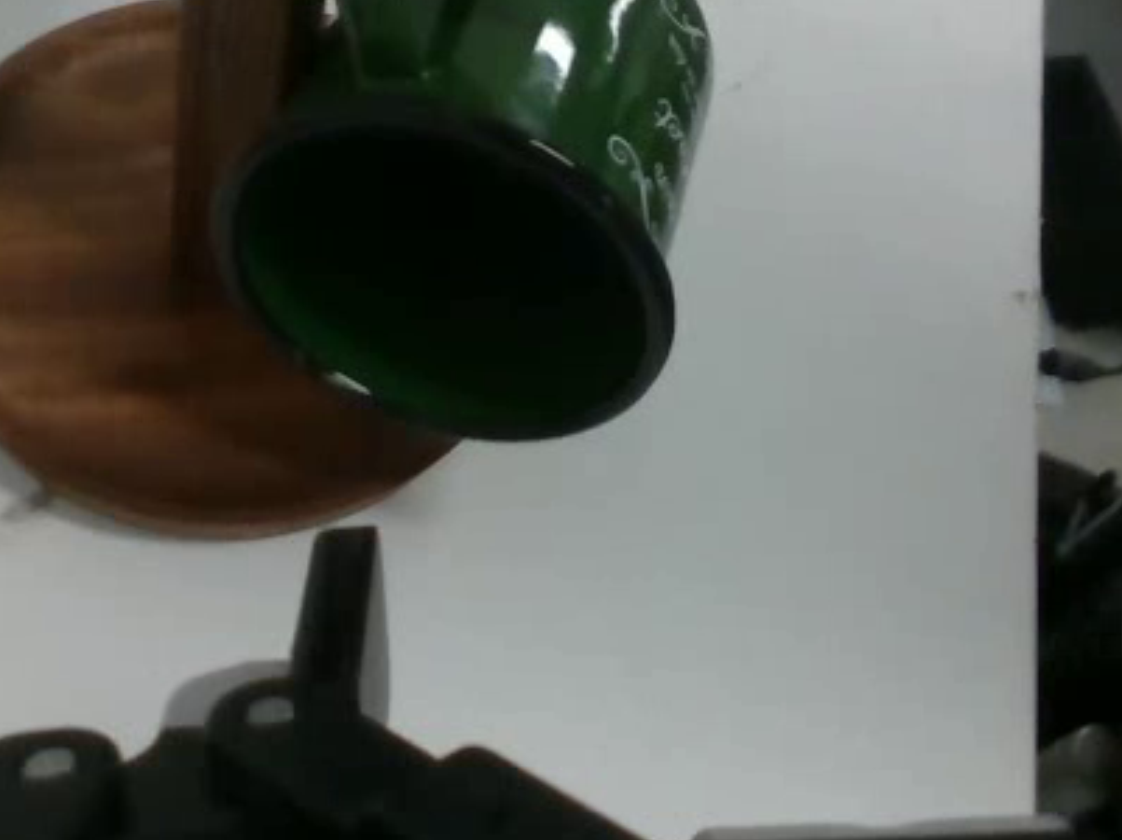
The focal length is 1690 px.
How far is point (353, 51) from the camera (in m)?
0.31
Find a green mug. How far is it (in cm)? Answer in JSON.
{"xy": [451, 222], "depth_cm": 40.0}
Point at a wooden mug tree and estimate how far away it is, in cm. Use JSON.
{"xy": [71, 309], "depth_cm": 41.1}
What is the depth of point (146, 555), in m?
0.40
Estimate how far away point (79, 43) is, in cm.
43.9
